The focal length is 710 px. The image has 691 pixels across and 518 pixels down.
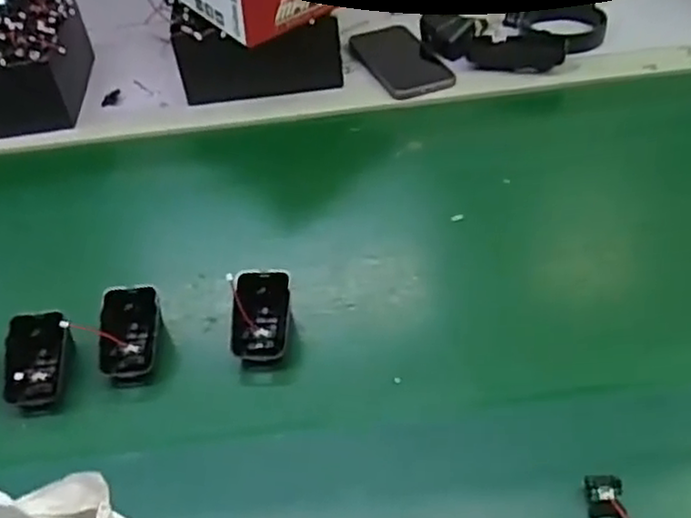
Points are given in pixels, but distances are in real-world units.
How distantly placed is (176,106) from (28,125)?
6.26 inches

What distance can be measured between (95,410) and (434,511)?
0.259m

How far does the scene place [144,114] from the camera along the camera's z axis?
31.58 inches

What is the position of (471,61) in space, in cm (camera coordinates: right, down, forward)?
(14.7, -23.1, 82.7)

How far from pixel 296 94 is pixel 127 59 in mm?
251

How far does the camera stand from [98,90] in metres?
0.851

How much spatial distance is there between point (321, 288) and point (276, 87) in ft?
0.984

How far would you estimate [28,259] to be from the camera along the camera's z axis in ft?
3.189

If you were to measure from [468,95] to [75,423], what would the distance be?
0.529 m

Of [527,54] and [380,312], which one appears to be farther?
[527,54]

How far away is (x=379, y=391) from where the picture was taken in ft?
1.670

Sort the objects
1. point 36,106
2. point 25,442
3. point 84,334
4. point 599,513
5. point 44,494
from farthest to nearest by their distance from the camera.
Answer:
point 36,106, point 84,334, point 25,442, point 599,513, point 44,494

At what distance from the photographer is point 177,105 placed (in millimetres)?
811

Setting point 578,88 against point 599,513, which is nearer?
point 599,513

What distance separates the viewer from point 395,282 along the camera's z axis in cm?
59.3

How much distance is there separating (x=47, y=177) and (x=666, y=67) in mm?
753

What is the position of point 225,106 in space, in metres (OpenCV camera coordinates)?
(-0.134, -0.171, 0.795)

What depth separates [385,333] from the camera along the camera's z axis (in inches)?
21.24

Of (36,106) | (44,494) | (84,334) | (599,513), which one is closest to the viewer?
(44,494)

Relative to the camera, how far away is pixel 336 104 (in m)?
0.787

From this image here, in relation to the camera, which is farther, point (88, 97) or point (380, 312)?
point (88, 97)

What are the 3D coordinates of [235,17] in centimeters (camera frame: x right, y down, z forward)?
(-10.8, -23.7, 69.4)

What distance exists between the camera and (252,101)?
0.800 metres
